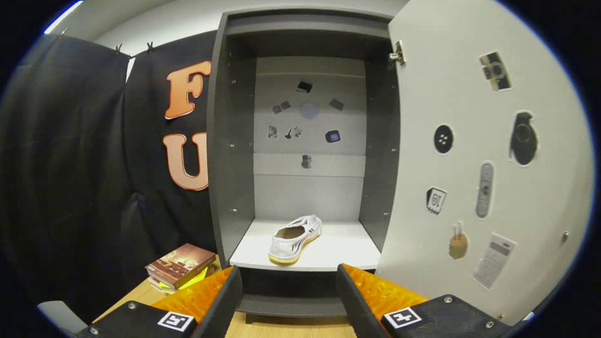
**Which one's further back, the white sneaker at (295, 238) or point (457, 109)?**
The white sneaker at (295, 238)

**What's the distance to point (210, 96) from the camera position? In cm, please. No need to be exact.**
Roughly 34cm

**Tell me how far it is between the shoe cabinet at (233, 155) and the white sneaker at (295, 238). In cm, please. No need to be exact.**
Roughly 25cm

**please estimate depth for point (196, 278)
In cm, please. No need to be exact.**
Roughly 56cm

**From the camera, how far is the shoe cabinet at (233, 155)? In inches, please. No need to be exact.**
Roughly 18in

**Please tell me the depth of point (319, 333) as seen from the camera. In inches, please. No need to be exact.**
Roughly 16in

